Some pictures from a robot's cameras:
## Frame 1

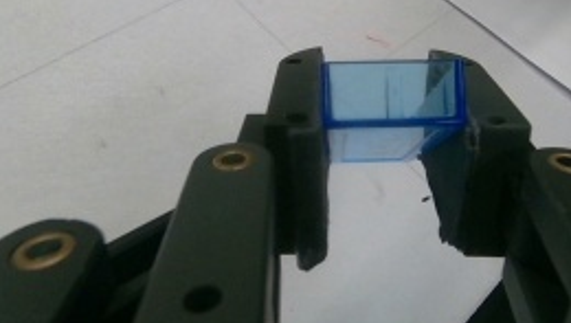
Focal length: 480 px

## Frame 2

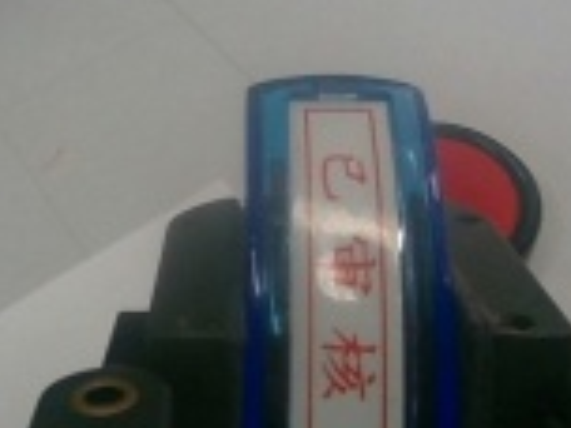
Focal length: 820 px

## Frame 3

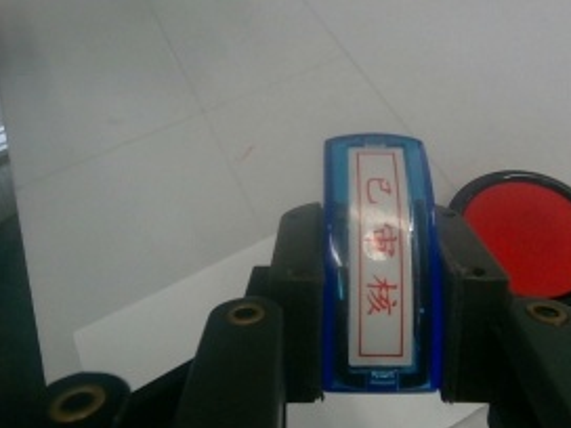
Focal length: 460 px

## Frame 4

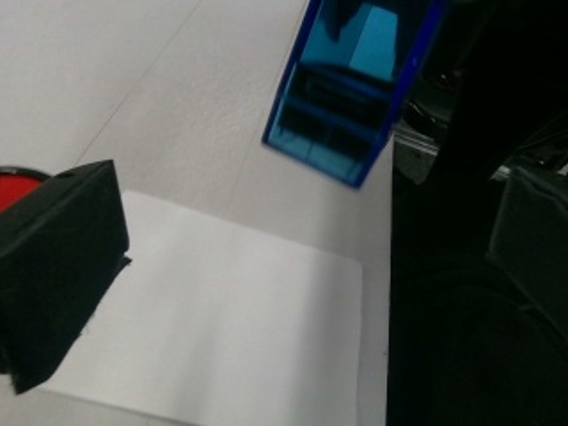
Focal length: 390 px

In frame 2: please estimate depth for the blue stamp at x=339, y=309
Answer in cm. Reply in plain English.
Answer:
From the lens, the blue stamp at x=339, y=309 is about 8.7 cm away.
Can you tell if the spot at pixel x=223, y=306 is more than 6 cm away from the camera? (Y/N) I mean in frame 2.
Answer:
Y.
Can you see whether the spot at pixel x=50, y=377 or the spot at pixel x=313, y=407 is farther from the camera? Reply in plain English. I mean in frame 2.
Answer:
Depth comparison of the spot at pixel x=50, y=377 and the spot at pixel x=313, y=407: the farther is the spot at pixel x=50, y=377.
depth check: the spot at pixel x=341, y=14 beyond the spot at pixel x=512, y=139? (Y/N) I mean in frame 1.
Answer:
Y.
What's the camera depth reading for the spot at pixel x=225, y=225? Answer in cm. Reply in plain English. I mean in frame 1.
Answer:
The range from the camera to the spot at pixel x=225, y=225 is 6.8 cm.
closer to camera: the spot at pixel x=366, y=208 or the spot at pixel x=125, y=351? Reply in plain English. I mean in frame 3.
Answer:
Of the spot at pixel x=125, y=351 and the spot at pixel x=366, y=208, the one nearer the lens is the spot at pixel x=366, y=208.
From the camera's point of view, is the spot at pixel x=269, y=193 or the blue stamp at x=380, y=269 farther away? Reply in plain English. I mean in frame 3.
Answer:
In terms of distance to the camera, between the blue stamp at x=380, y=269 and the spot at pixel x=269, y=193 the larger belongs to the spot at pixel x=269, y=193.
